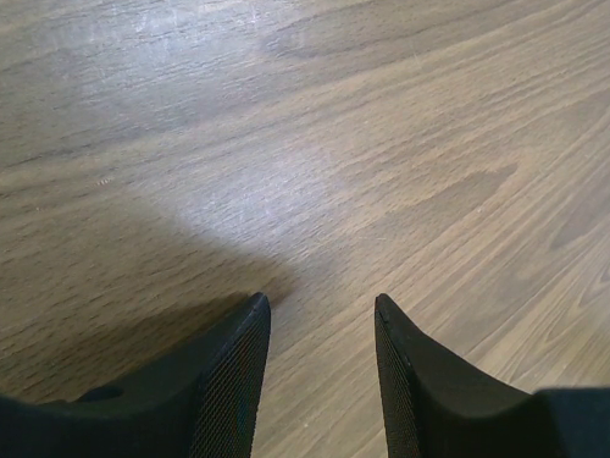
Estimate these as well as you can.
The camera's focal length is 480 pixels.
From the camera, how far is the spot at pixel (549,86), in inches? Around 9 in
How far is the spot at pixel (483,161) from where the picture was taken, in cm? Around 21 cm
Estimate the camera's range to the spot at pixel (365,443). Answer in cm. Around 20 cm
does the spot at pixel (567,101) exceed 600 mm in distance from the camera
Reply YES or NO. NO
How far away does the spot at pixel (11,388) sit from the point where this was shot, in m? Around 0.11 m
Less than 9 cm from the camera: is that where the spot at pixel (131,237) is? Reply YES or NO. NO
